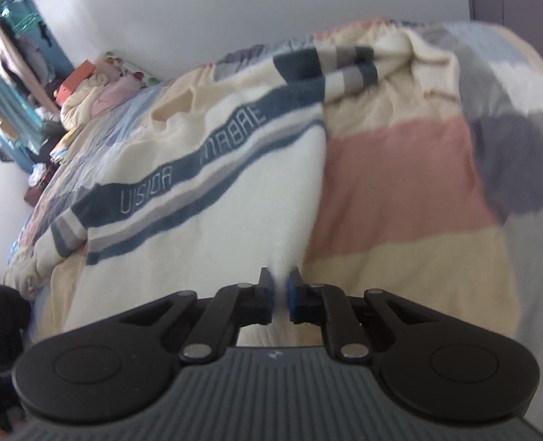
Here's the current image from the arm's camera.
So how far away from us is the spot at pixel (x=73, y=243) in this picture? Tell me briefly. In this image, the depth of the spot at pixel (x=73, y=243) is roughly 19.6 inches.
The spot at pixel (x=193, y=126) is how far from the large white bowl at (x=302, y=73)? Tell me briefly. No large white bowl in view, so I can't say.
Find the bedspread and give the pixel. (x=399, y=174)
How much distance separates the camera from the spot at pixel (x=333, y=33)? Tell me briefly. Looking through the camera, the spot at pixel (x=333, y=33) is about 23.1 inches away.
